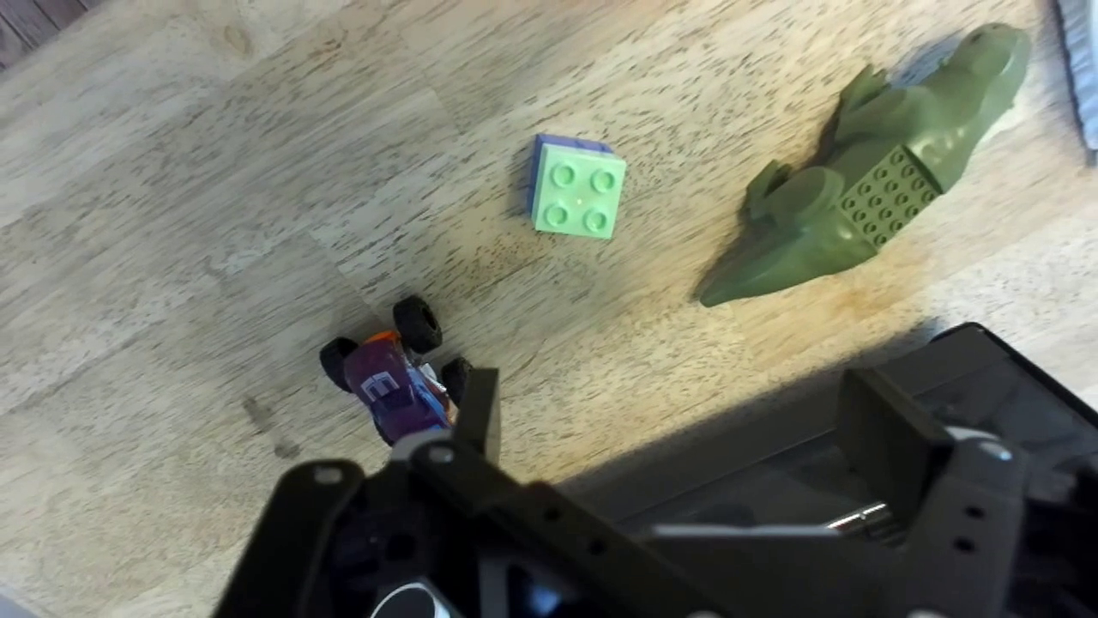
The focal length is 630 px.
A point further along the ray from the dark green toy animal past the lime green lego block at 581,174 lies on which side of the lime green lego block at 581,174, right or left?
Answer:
Left.
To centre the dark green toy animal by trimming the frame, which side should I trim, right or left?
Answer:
Left.
